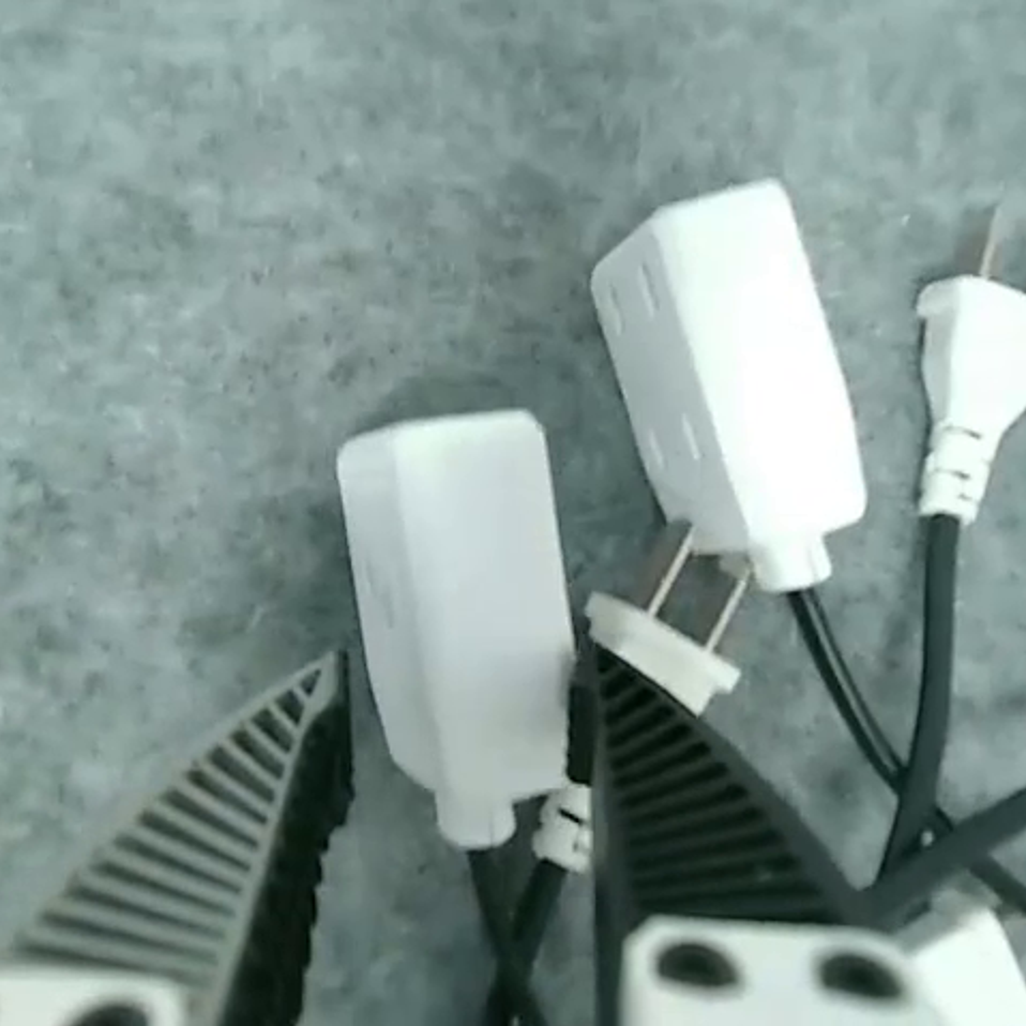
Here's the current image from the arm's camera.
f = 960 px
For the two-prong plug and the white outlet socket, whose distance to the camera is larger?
As for the two-prong plug and the white outlet socket, the farther away is the two-prong plug.

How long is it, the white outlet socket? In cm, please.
The estimate for the length of the white outlet socket is 5.6 cm.

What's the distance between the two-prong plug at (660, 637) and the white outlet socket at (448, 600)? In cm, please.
The distance separating the two-prong plug and the white outlet socket is roughly 3.9 cm.

